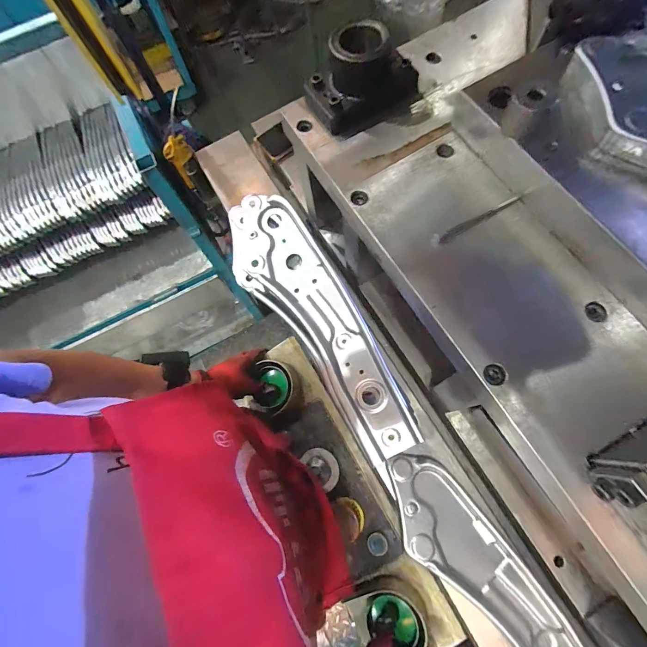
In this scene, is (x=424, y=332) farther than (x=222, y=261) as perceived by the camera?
No

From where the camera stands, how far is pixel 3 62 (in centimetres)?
83.5

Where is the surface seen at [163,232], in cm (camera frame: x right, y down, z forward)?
(-48.4, -27.6, 103.6)

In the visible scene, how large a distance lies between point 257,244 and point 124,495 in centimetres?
39.6

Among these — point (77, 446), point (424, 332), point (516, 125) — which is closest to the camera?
point (77, 446)

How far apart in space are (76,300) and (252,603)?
115.1 cm

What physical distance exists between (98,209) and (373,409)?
87.8 centimetres

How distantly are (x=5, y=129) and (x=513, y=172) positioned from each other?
127.7 cm

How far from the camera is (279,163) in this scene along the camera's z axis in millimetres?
691

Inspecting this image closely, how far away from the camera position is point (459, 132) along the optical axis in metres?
0.396

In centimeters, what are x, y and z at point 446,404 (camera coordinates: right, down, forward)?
(17.6, 11.6, 49.0)

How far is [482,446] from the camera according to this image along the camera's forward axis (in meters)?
0.479

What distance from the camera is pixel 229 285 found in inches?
41.00

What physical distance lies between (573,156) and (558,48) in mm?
137

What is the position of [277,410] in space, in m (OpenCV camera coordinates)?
(-0.076, 0.144, 0.569)

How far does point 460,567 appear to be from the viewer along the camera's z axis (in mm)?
467

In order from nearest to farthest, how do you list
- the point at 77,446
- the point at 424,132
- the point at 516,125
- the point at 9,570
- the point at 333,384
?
1. the point at 9,570
2. the point at 77,446
3. the point at 516,125
4. the point at 424,132
5. the point at 333,384

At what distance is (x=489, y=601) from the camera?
0.435 m

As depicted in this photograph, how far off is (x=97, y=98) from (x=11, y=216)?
15.97 inches

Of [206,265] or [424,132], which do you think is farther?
[206,265]

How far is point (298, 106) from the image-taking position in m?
0.451

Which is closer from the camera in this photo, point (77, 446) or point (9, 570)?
point (9, 570)

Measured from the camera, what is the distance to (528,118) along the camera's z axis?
340 millimetres
